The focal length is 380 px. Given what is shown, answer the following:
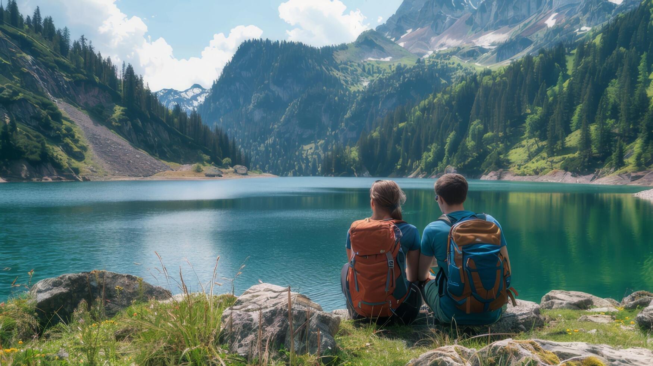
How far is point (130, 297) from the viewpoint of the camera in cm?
1000

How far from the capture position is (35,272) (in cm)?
1970

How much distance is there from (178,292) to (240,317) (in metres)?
15.3

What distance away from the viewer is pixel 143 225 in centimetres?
3625

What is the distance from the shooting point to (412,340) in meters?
6.13

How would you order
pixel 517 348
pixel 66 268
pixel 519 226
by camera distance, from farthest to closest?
1. pixel 519 226
2. pixel 66 268
3. pixel 517 348

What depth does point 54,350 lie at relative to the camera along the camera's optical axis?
5.35 metres

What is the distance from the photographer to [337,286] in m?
19.6

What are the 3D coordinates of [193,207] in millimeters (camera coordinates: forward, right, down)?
(53562, -18761, 3404)

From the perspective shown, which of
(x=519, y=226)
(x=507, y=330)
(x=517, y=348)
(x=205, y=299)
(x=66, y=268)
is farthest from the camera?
(x=519, y=226)

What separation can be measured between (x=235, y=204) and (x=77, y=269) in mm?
37108

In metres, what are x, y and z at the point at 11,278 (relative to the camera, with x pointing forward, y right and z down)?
(19.33, -16.10, 4.85)

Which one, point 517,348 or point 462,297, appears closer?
point 517,348

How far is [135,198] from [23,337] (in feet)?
200

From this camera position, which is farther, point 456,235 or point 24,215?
point 24,215

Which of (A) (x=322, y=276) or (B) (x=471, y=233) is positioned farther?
(A) (x=322, y=276)

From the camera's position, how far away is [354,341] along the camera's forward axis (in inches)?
218

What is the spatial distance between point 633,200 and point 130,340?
72.6 meters

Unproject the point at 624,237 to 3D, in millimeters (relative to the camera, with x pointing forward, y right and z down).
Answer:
(30781, 24186, 4413)

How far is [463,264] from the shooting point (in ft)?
17.8

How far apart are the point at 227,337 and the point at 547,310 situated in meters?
9.75

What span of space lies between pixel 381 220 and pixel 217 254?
21028 millimetres

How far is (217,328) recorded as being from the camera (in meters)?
4.77
